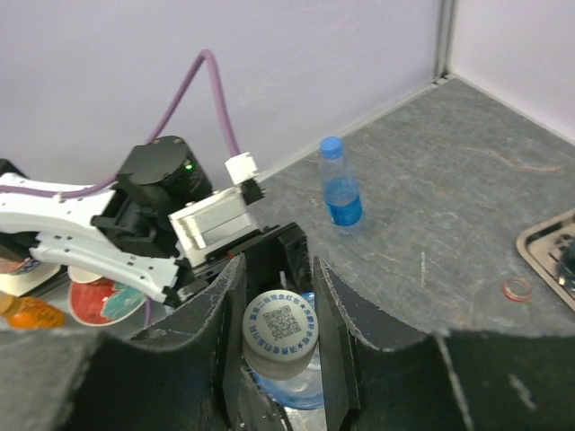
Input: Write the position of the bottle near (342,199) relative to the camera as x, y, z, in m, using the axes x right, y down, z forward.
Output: (0.094, -0.027, 0.586)
